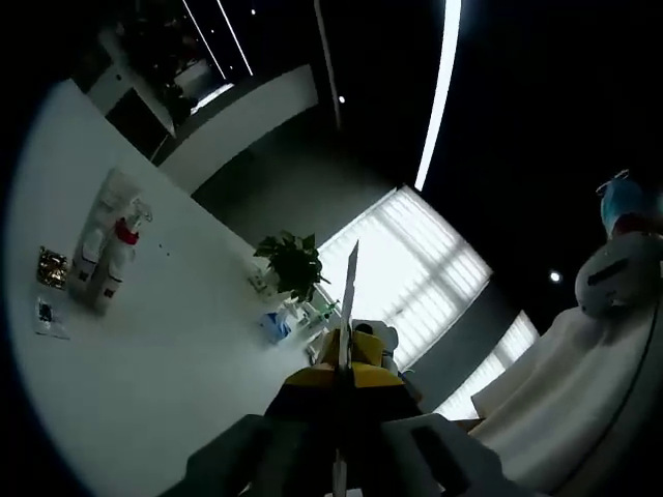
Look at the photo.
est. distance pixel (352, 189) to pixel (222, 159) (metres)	1.8
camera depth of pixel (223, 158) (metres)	2.2
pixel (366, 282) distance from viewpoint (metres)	2.4
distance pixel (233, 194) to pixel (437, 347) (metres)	3.4
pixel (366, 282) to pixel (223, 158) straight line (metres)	2.3
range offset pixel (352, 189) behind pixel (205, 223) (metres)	1.8
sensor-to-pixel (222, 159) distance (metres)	2.2
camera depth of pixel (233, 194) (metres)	2.9
